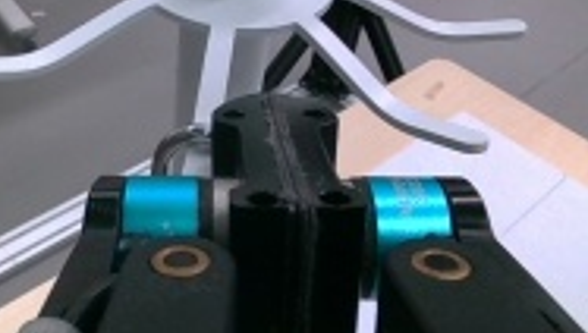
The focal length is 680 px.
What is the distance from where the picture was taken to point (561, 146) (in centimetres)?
81.7

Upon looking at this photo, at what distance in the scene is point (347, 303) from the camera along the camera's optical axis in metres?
0.09

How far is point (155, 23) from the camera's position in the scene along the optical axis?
1.92m

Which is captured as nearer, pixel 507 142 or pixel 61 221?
pixel 507 142

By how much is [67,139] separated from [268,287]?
154.3 centimetres

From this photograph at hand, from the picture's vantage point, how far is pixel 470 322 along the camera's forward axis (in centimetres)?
6.7

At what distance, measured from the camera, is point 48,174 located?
57.18 inches

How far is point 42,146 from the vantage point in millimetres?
1508

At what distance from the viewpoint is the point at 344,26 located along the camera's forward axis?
5.293ft

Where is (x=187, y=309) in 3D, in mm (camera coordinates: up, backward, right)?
(-14, -65, -10)

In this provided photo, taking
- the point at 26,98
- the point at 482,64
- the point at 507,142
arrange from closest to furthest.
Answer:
the point at 507,142, the point at 26,98, the point at 482,64

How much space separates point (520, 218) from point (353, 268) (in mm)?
653

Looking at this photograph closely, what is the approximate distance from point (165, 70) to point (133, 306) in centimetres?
176.6

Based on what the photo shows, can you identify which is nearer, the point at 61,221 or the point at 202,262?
the point at 202,262

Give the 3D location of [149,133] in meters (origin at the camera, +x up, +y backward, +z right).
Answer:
(0.079, -1.604, -0.349)

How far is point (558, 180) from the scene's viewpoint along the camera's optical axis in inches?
29.58

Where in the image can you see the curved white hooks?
(391,14)

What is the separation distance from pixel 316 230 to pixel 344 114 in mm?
717
